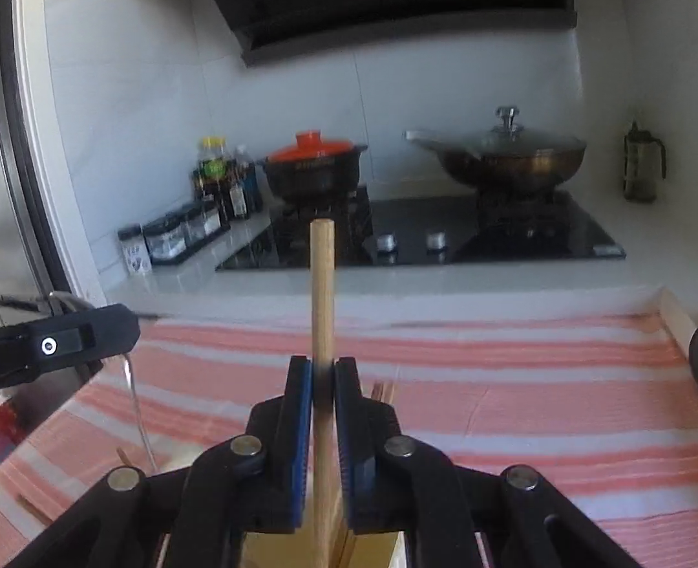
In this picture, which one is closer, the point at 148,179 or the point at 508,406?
the point at 508,406

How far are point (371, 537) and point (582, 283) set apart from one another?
0.469 m

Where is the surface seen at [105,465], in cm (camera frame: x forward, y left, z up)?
(36.8, 28.0, -21.9)

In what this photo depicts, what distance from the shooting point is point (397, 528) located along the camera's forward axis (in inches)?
2.78

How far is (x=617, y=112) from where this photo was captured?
31.87 inches

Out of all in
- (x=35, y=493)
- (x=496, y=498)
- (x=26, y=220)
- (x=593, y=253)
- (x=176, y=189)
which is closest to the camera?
(x=496, y=498)

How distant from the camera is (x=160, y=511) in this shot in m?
0.062

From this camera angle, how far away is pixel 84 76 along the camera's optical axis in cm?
62.9

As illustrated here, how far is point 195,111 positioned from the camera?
3.378 ft

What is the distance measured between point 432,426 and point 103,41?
99.4cm

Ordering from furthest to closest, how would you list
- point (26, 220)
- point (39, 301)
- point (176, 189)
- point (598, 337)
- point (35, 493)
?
point (176, 189) > point (39, 301) > point (26, 220) > point (598, 337) > point (35, 493)

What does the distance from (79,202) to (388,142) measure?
30.90 inches

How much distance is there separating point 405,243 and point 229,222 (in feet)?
1.829

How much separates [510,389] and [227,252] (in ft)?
2.125

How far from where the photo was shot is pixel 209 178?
1028 mm

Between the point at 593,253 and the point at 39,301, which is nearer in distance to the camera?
the point at 593,253

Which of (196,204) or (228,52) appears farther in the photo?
(228,52)

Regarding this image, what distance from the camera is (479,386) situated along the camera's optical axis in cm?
43.6

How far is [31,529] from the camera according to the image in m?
0.265

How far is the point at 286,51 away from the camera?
2.948 ft

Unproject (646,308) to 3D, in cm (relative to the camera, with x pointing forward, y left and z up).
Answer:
(46.8, -44.3, -4.4)

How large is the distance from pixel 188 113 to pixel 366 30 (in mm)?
553

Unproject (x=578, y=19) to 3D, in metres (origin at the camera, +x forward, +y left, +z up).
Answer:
(0.736, -0.620, 0.670)
